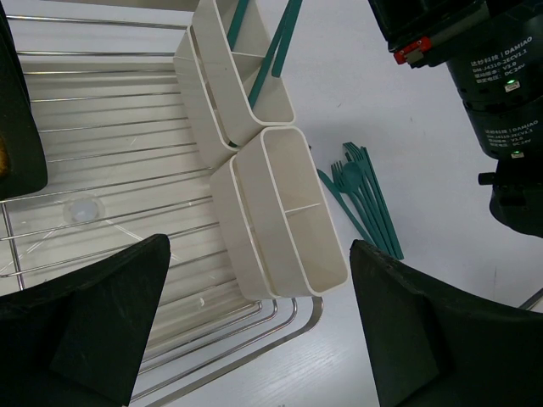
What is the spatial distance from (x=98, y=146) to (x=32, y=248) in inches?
4.62

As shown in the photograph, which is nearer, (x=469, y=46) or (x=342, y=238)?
(x=469, y=46)

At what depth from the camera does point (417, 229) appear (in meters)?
0.555

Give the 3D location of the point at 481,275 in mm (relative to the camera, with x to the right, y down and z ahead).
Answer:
(383, 126, 601)

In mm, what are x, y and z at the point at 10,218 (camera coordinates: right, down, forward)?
(-236, 11, 298)

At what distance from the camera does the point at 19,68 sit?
22.0 centimetres

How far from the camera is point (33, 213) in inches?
12.11

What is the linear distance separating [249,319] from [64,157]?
0.863 ft

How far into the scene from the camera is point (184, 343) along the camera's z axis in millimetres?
349

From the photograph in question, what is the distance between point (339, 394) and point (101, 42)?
0.520 meters

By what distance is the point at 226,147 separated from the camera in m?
0.281

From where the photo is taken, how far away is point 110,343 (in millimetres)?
98

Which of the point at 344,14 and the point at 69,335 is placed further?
the point at 344,14

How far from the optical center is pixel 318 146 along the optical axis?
0.504m

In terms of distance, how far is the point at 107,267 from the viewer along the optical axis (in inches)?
4.00

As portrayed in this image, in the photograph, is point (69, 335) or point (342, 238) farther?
point (342, 238)

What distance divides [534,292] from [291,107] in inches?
27.30
